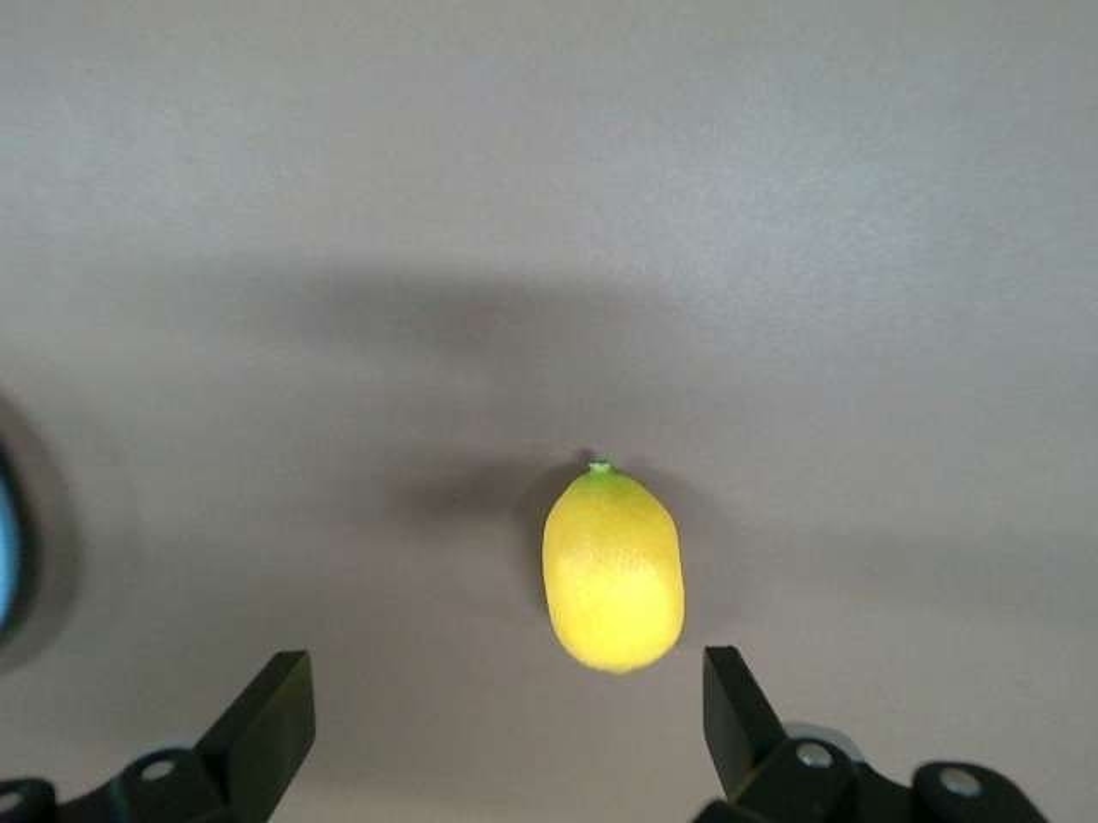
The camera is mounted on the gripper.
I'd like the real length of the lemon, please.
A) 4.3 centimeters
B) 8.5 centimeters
B
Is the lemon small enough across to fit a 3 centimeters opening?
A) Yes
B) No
B
